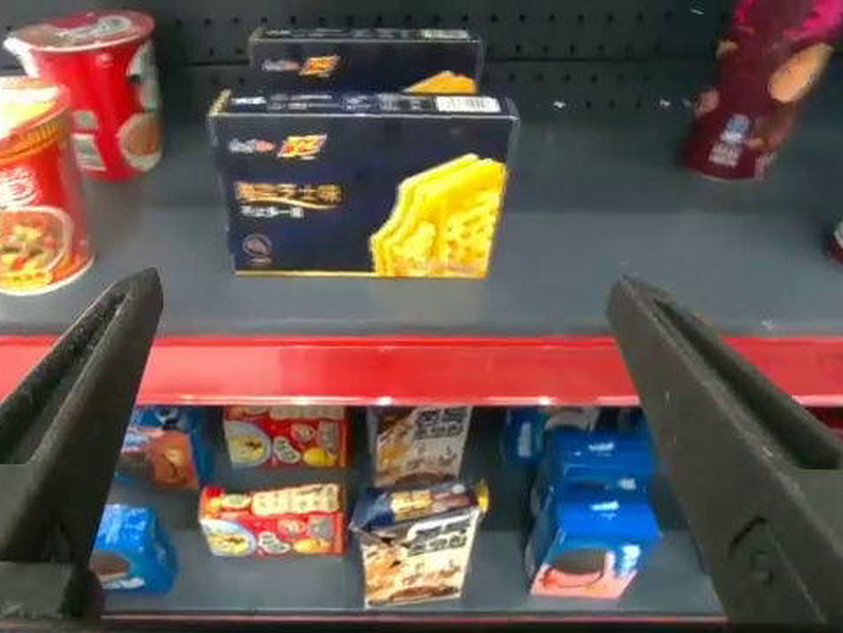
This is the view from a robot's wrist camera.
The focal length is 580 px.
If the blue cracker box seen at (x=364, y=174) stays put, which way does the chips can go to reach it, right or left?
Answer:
right
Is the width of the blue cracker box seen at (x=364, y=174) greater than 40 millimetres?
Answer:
yes
